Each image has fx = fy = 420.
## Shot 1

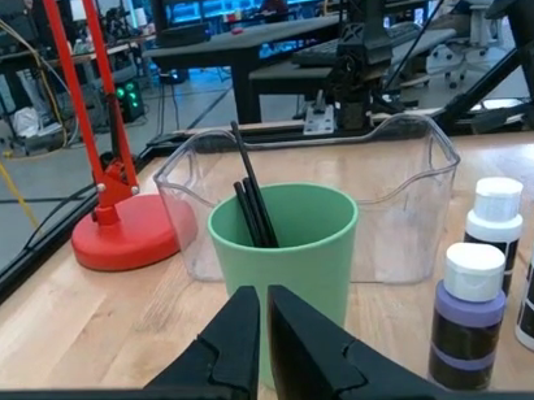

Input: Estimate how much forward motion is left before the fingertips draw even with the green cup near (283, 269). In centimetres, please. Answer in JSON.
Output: {"value_cm": 9.9}
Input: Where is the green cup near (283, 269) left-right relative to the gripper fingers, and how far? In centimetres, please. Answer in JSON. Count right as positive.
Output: {"right_cm": 2.3}
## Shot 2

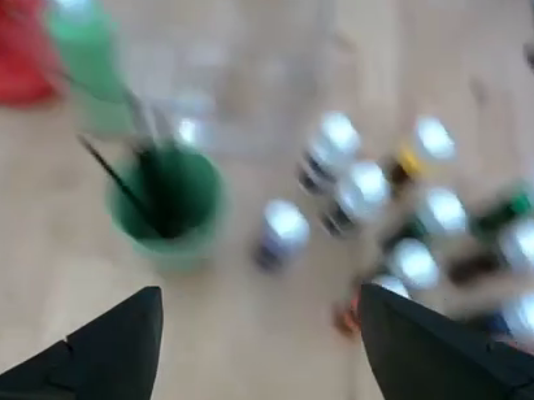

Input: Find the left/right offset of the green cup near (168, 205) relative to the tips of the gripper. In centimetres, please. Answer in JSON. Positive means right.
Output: {"right_cm": -5.4}
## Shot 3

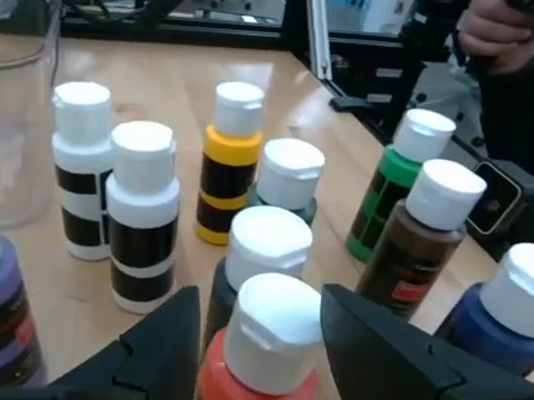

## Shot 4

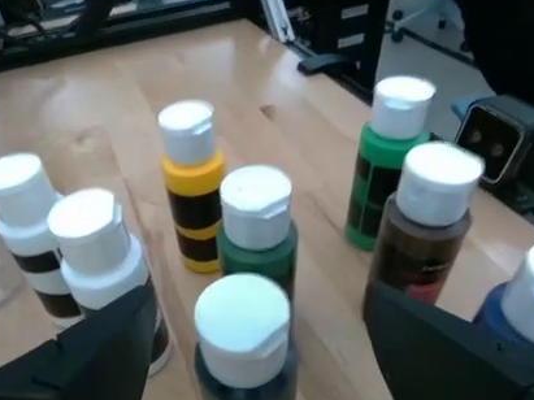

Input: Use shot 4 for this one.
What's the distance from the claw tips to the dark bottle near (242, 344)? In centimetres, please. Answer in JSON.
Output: {"value_cm": 1.3}
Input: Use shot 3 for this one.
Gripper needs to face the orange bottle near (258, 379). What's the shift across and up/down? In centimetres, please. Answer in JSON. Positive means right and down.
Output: {"right_cm": 0.0, "down_cm": 2.1}
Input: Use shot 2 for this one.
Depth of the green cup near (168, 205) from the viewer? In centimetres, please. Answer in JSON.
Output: {"value_cm": 35.7}
